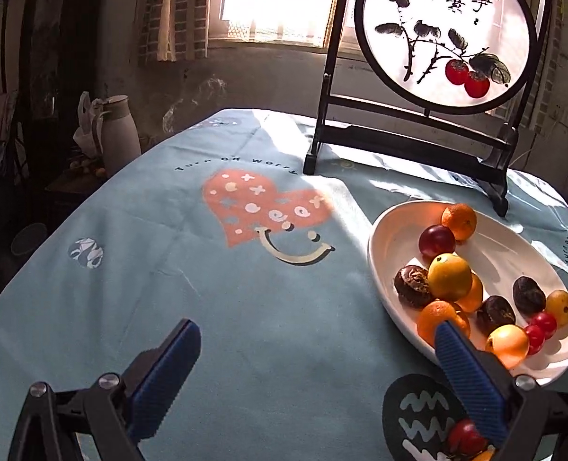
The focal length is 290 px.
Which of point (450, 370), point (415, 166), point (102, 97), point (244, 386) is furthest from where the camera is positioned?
point (102, 97)

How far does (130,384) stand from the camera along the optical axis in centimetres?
7.0

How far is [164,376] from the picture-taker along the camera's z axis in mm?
82

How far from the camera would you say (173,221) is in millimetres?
293

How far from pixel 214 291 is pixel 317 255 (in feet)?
0.35

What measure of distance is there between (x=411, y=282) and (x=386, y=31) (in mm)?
395

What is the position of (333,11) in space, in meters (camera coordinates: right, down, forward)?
(0.151, -0.787, 0.814)

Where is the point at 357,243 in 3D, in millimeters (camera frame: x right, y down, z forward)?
(79, 14, 305)

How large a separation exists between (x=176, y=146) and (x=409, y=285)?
0.40m

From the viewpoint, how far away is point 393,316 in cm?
19.4

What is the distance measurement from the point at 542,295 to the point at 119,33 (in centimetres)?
162.3

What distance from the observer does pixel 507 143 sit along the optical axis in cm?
38.8

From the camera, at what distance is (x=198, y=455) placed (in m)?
0.13

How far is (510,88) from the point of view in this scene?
317 millimetres

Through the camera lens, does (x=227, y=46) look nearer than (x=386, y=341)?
No

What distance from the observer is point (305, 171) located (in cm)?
43.3

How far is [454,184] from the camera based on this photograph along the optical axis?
0.45m

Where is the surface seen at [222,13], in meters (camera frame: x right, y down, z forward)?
(-0.289, -0.912, 0.955)

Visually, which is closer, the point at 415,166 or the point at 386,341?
the point at 386,341

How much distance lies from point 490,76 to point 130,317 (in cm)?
56.0

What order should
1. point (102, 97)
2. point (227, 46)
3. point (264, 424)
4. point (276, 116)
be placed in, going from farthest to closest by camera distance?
point (102, 97)
point (227, 46)
point (276, 116)
point (264, 424)

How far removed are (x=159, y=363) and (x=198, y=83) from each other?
3.972 feet

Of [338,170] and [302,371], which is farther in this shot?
[338,170]
